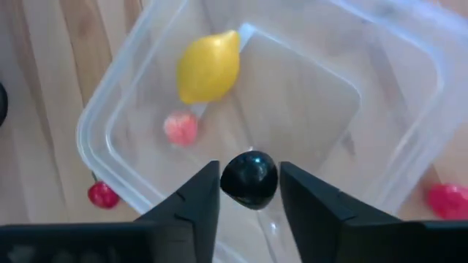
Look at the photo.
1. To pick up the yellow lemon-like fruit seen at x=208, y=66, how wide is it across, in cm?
I'd say 4.8 centimeters.
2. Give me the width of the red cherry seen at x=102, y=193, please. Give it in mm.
Maybe 28 millimeters.
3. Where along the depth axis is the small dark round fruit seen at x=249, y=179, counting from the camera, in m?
It's roughly 0.122 meters from the lens.
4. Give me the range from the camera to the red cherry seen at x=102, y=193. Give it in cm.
Close to 21.3 centimeters.
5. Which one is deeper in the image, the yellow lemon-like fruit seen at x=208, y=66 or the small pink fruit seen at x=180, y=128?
I think the small pink fruit.
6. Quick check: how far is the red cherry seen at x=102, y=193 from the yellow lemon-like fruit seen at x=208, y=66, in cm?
It comes to 14.8 centimeters.
